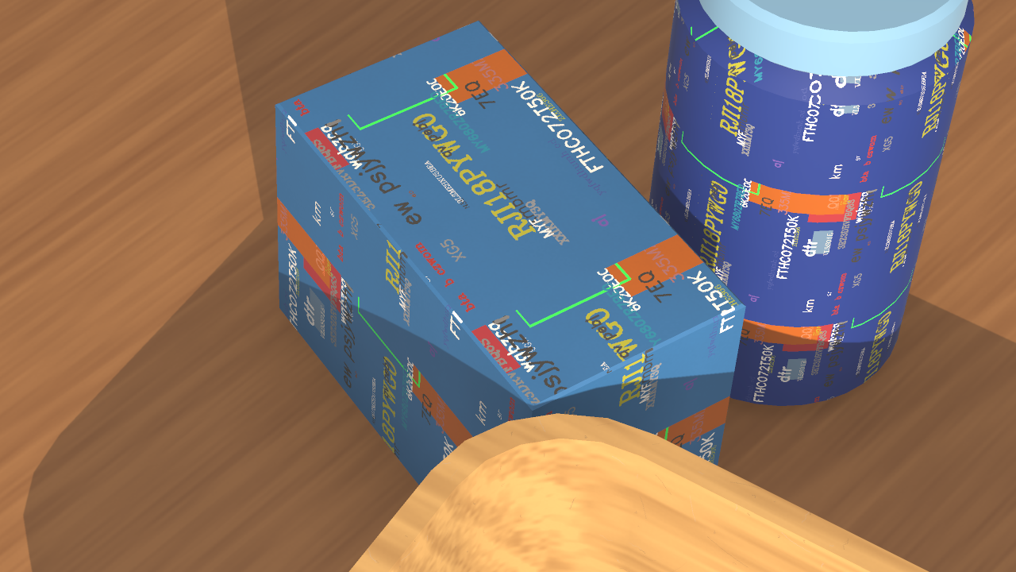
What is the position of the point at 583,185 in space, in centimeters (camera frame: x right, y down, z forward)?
(2.0, -2.6, 68.5)

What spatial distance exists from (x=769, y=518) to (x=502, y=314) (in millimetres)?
87

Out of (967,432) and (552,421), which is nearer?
(552,421)

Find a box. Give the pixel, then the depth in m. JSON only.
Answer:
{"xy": [488, 260], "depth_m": 0.666}

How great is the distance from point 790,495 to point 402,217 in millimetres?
138

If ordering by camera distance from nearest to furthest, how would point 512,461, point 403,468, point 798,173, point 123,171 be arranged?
point 512,461 < point 798,173 < point 403,468 < point 123,171

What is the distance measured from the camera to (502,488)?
633 millimetres

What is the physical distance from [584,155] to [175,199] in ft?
0.501

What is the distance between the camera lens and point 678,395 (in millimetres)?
671

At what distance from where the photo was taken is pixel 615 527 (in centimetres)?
64.7

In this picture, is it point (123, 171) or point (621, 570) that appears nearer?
point (621, 570)

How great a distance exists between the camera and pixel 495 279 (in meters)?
0.662

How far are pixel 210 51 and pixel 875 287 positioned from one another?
9.34 inches

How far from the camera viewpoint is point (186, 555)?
70.2 cm

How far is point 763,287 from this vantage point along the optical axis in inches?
27.72

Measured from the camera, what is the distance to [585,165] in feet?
2.263

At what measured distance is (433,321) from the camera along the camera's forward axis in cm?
66.6

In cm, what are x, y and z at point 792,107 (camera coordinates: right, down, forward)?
(7.0, -4.4, 65.5)
